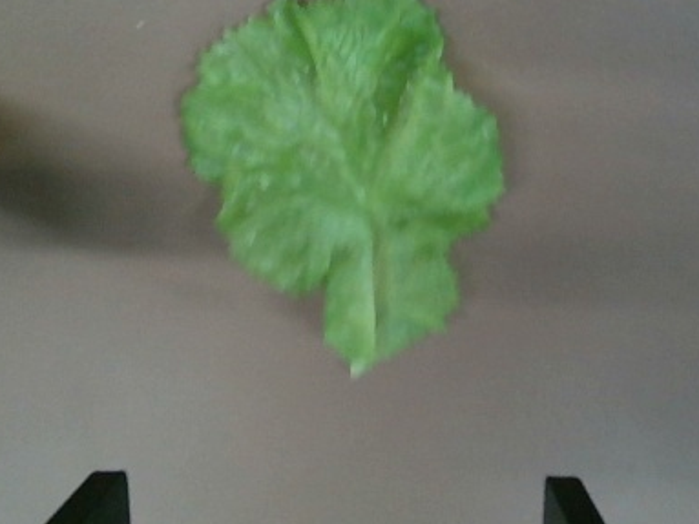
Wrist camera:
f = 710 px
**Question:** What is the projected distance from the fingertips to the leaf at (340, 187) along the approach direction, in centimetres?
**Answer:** Approx. 11.2 cm.

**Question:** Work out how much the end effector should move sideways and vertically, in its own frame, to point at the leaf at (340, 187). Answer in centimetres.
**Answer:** Left by 0.7 cm / up by 6.5 cm.

